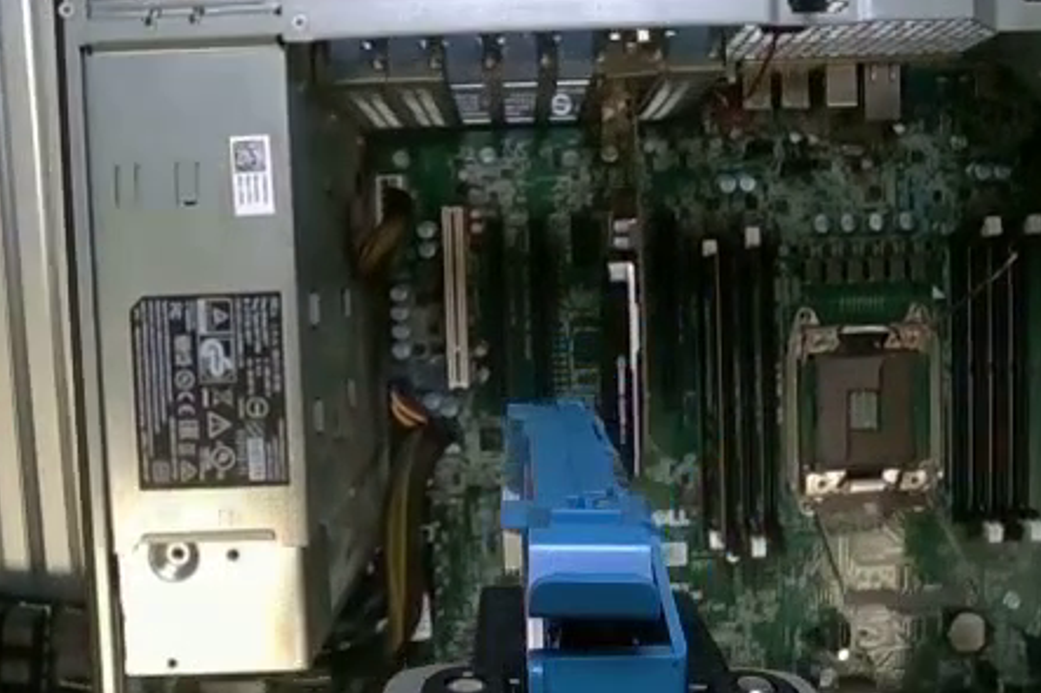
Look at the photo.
End to end, the big silver box at (233, 574) spans about 21.8 centimetres.
